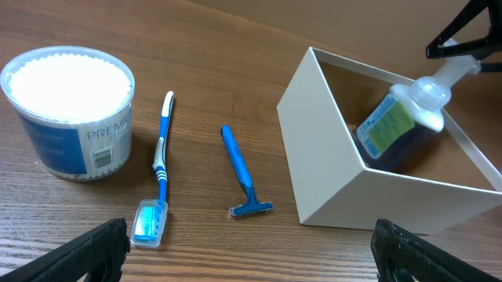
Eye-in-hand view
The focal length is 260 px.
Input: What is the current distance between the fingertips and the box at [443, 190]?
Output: About 21.3cm straight-line.
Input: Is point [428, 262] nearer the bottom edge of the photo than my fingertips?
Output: Yes.
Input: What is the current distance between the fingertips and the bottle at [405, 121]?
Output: About 28.8cm straight-line.
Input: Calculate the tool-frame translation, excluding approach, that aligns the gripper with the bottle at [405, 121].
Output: You'd move 18.6cm to the right and 4.1cm down.
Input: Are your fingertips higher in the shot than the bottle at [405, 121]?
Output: No.
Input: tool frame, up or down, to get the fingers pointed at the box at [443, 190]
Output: Shift down.
